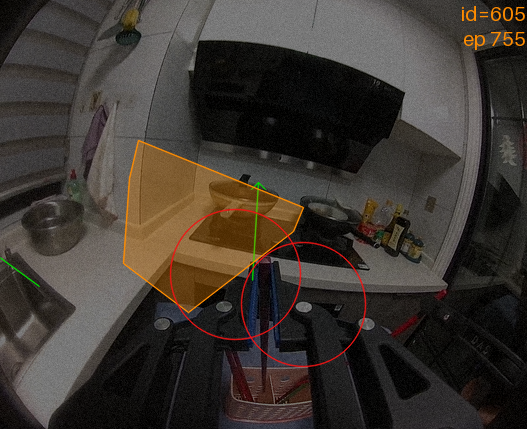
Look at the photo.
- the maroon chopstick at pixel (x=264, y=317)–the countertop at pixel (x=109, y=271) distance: 21.7 in
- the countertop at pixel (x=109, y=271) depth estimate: 17.1 in
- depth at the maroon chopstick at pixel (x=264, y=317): 4.5 in
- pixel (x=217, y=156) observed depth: 44.2 in
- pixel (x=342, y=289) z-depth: 26.6 in
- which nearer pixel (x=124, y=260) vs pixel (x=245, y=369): pixel (x=245, y=369)
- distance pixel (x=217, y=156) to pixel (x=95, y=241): 31.6 in
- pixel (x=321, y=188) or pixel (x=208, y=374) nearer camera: pixel (x=208, y=374)
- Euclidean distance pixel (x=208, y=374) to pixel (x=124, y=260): 24.6 in
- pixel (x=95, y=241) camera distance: 20.8 in
